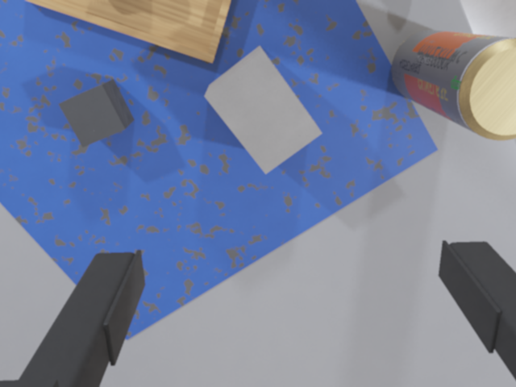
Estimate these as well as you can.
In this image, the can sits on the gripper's right.
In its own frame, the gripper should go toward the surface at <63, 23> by 14.8 centimeters left and 4.9 centimeters up.
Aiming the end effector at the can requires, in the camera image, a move up.
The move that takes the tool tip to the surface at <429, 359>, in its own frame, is 15.5 centimeters right, 25.5 centimeters down and 26.3 centimeters forward.
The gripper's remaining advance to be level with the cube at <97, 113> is 22.9 centimeters.
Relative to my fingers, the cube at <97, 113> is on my left.
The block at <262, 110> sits 21.0 centimeters from the gripper's fingertips.
